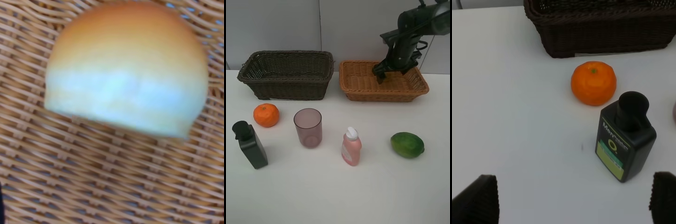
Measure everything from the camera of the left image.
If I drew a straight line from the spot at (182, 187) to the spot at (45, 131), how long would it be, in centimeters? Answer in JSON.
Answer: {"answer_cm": 8.4}
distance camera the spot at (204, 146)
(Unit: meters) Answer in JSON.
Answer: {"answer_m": 0.178}
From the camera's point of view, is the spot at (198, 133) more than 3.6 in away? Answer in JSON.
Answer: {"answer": true}
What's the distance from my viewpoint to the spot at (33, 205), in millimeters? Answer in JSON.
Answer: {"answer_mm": 159}
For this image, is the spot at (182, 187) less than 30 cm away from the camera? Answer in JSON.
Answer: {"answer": true}
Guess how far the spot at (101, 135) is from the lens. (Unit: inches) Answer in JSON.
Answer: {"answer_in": 6.5}
